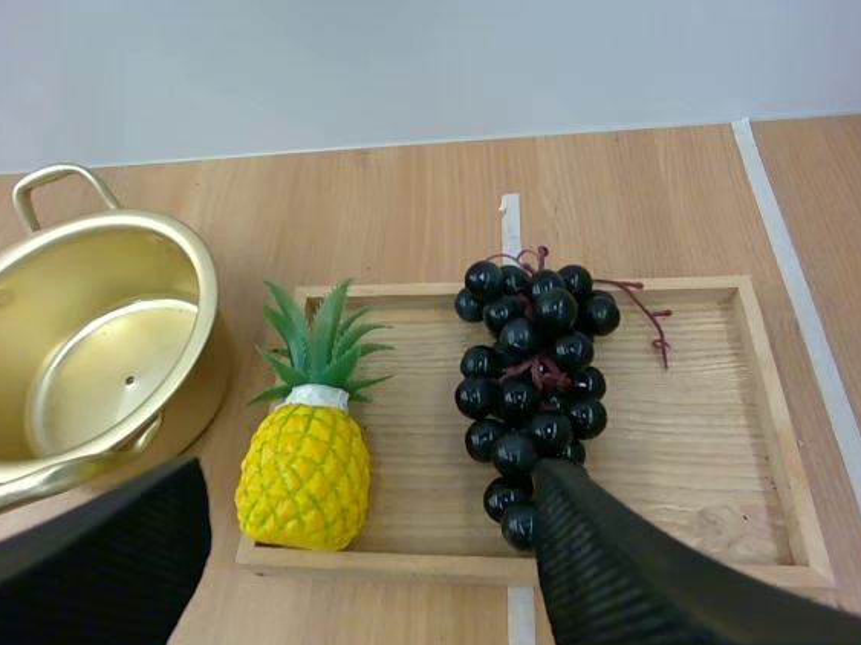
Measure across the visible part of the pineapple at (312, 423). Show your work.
Physical size ≈ 12.3 cm
Endpoints: (295, 545), (331, 293)
Apparent size = √((331 − 295)² + (545 − 293)²) = 255 px
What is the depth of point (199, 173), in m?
0.47
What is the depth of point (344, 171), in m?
0.45
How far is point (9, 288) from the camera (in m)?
0.35
